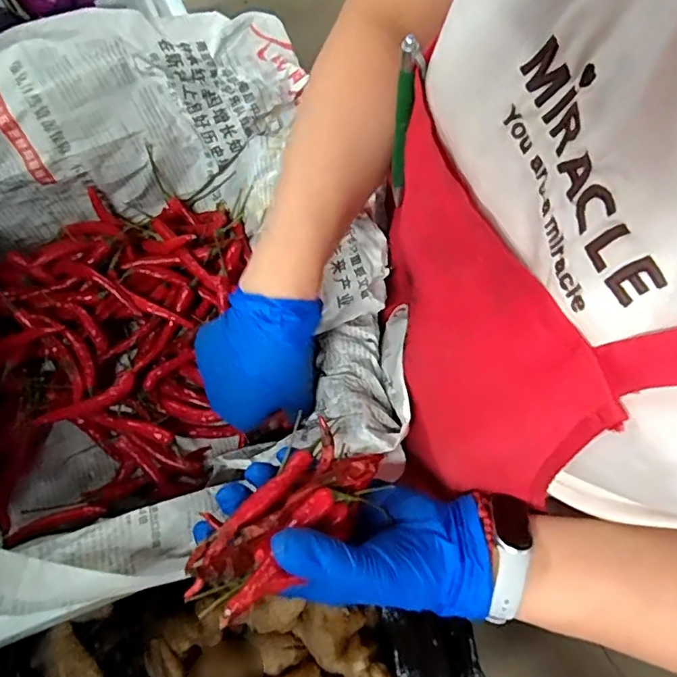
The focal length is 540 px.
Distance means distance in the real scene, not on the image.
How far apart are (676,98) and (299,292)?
220mm

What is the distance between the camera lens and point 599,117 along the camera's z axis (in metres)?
0.18

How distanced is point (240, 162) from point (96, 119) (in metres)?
0.12

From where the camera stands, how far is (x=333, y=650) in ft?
1.60

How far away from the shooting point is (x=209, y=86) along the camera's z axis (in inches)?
17.80

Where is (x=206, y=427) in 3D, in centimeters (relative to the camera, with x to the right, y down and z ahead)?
(-11.2, 7.5, 45.7)

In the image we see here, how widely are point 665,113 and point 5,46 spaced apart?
0.43 metres

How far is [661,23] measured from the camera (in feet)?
0.53

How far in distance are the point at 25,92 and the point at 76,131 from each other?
4.0cm

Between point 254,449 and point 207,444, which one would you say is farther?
point 207,444

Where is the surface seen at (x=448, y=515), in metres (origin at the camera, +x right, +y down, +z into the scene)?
(0.063, 0.102, 0.310)

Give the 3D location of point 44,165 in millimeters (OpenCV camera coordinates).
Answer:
(-229, -135, 422)

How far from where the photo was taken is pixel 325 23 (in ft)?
6.20

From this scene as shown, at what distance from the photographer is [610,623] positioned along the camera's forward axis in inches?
11.22

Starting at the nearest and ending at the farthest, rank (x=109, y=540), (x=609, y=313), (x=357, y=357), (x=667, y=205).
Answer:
(x=667, y=205)
(x=609, y=313)
(x=109, y=540)
(x=357, y=357)

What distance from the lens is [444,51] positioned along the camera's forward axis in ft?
0.84

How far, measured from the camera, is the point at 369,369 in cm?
38.7

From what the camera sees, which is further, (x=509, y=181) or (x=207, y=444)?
(x=207, y=444)

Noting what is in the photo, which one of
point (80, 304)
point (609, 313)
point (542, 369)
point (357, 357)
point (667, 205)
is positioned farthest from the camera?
point (80, 304)

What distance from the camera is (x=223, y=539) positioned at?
27.7cm

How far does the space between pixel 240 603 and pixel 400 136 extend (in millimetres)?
265

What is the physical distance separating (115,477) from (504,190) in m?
0.37
